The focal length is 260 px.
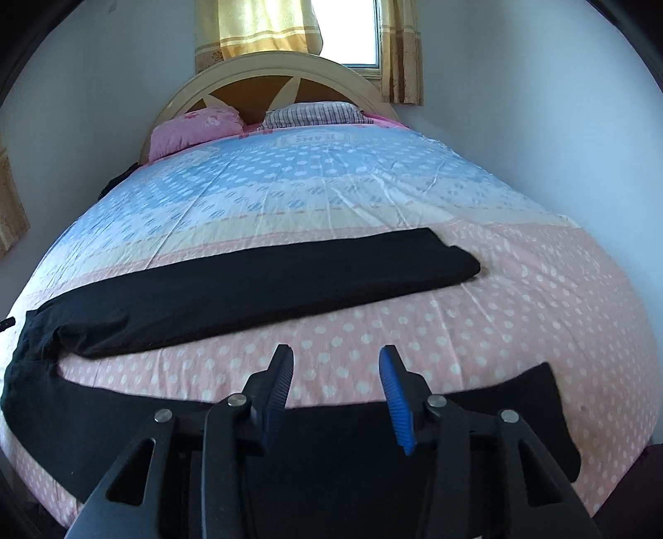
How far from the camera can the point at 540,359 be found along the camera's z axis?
169 mm

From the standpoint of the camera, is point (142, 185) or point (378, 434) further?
point (142, 185)

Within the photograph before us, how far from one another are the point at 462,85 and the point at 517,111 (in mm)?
595

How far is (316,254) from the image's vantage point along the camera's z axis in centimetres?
31.9

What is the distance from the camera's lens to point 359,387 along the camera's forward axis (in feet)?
0.593

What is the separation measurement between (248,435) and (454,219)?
1.346 feet

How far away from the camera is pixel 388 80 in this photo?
1.264 metres

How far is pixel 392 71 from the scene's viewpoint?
3.993 ft

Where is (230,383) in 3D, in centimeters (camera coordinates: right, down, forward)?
(-8.5, 8.0, 18.5)

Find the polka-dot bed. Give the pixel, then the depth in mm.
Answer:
(518, 298), 229 mm

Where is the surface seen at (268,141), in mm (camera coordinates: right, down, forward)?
(-273, -593, 908)

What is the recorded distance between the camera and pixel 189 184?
60.4cm

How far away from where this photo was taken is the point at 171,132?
3.316 ft

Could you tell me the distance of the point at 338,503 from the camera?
11.0 cm

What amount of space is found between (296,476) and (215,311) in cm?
18.3

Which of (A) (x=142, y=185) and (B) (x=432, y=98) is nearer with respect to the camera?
(A) (x=142, y=185)

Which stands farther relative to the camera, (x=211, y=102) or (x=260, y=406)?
(x=211, y=102)
